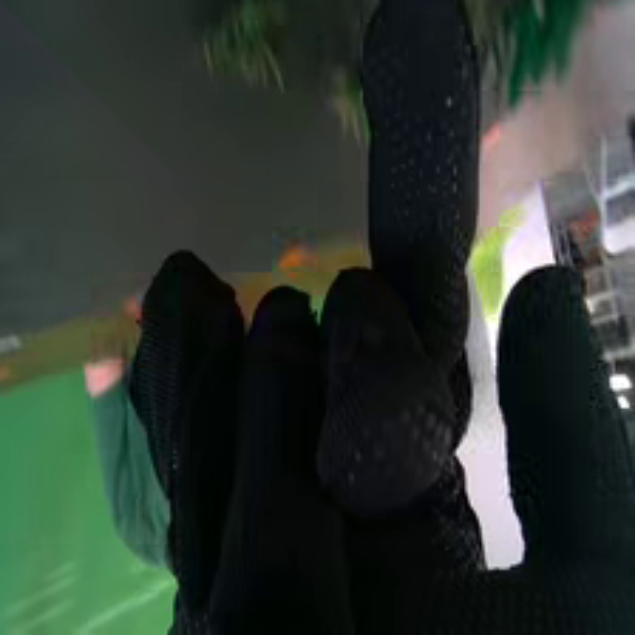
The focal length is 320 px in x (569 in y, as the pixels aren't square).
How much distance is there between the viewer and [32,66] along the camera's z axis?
4.76 inches

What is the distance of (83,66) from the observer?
126 mm

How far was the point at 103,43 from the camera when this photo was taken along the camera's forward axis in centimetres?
12.2

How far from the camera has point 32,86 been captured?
0.127 m

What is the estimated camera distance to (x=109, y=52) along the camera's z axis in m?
0.125

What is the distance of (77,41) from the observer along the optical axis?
11.9 cm
